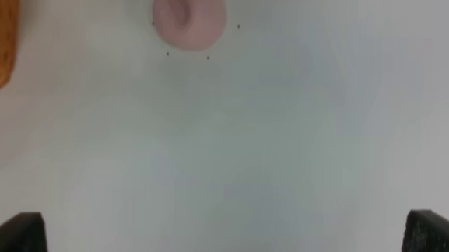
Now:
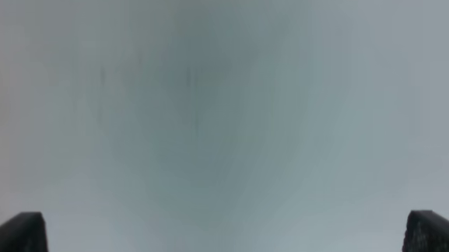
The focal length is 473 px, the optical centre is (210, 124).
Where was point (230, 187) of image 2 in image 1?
[275, 77]
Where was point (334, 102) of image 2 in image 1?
out of view
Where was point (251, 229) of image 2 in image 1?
[298, 117]
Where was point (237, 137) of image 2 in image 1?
[280, 31]
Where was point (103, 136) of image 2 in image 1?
[154, 36]
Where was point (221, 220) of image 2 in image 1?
[267, 109]
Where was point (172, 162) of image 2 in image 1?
[218, 57]
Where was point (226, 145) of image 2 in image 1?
[270, 40]
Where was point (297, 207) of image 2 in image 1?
[343, 93]
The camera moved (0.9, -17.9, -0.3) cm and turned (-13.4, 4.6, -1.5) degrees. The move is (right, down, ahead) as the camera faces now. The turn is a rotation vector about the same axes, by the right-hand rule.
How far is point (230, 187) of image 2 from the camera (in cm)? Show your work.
Same point in image 1: (275, 77)
Lens distortion: small
Corrected for the turn = (275, 77) rotated by (13.4, -4.6, 1.5) degrees = (242, -37)
Disparity in y = -37 − 187 = -224 px
Pixels from centre = -37 − 124 = -161 px
Depth = (focal length × move down − pixels from centre × move ahead) ÷ disparity = (473 × (-17.9) − (-161) × (-0.3)) ÷ (-224) = (-8466.7 − 48.3) ÷ (-224) = -8515 ÷ (-224) = 38.0 cm
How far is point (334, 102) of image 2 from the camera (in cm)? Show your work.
Same point in image 1: out of view, so can't triangulate
Depth ≈ 37.9 cm
